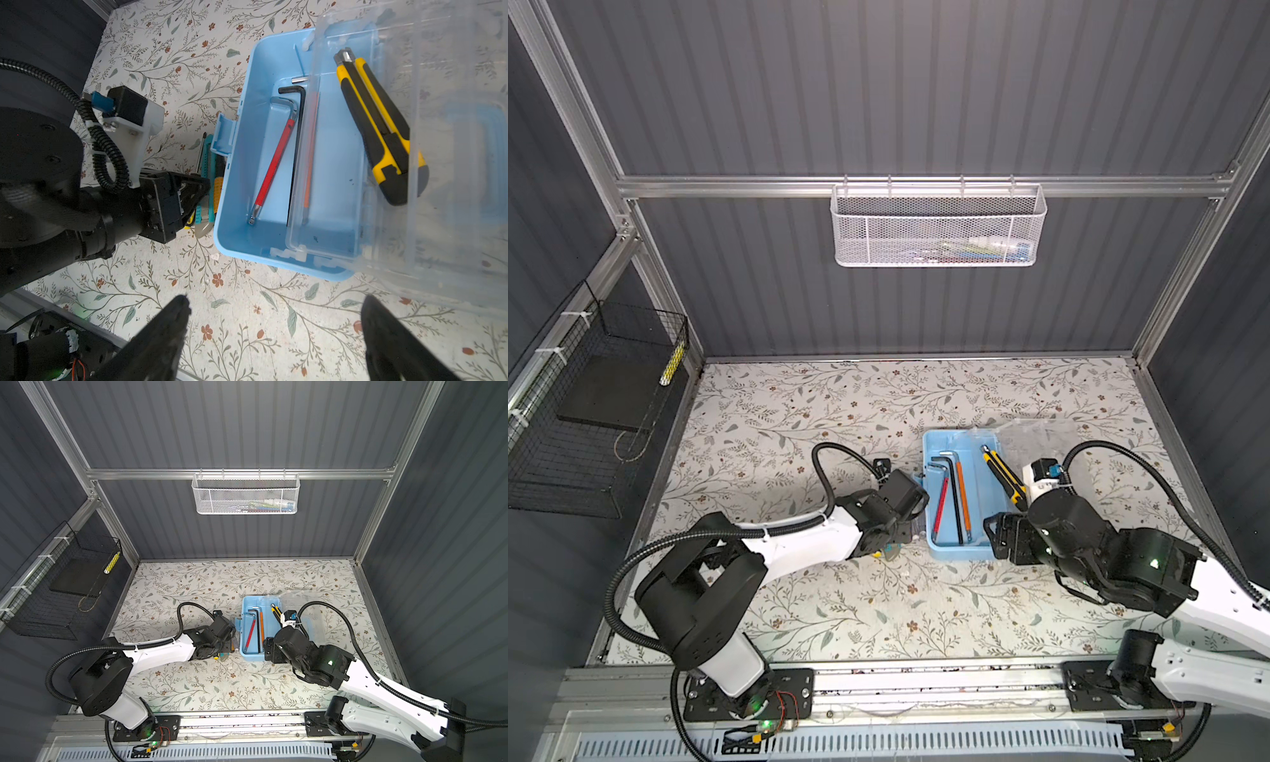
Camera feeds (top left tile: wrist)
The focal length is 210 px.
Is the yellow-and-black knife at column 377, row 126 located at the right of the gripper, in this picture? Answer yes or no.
Yes

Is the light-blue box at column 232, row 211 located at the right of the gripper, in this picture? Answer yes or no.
No

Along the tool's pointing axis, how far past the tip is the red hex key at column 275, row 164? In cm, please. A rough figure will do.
22 cm

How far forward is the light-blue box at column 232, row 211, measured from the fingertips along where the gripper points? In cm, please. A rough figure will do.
16 cm

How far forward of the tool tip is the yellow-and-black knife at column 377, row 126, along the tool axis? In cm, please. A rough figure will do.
13 cm

